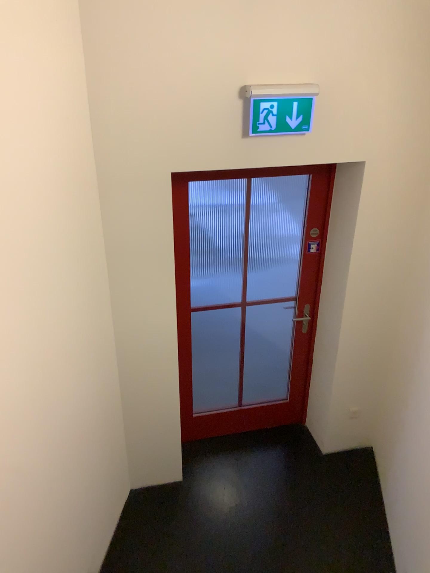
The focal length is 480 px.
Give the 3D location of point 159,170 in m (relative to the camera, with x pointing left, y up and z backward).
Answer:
(0.27, 0.53, -2.30)

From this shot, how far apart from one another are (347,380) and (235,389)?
1.15 metres

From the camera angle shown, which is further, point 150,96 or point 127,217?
point 127,217

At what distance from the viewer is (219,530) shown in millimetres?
2902

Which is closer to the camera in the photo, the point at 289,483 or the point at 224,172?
the point at 224,172

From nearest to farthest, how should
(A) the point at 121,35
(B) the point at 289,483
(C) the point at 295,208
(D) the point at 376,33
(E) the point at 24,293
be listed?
1. (E) the point at 24,293
2. (A) the point at 121,35
3. (D) the point at 376,33
4. (B) the point at 289,483
5. (C) the point at 295,208

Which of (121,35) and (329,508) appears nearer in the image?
(121,35)

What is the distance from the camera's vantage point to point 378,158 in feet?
8.30

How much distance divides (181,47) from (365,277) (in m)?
1.65

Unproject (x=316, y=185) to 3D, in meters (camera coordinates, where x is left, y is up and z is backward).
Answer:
(-0.62, 0.58, -2.91)

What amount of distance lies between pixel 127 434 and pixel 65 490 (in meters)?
0.84

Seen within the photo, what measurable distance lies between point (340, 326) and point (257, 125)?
138cm

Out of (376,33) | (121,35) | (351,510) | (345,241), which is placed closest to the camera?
(121,35)

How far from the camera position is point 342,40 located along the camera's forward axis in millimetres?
2221

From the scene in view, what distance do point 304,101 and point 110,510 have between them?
2487 mm

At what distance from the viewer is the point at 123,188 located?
229cm

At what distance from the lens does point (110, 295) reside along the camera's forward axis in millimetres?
2514

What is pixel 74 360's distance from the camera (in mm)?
2109

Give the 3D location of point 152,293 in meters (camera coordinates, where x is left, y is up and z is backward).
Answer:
(0.33, -0.07, -2.58)

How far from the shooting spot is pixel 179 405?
323 centimetres

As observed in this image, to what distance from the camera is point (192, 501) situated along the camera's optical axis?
10.1 feet

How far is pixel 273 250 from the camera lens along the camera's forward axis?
4.22 metres

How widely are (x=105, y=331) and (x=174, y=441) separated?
40.3 inches
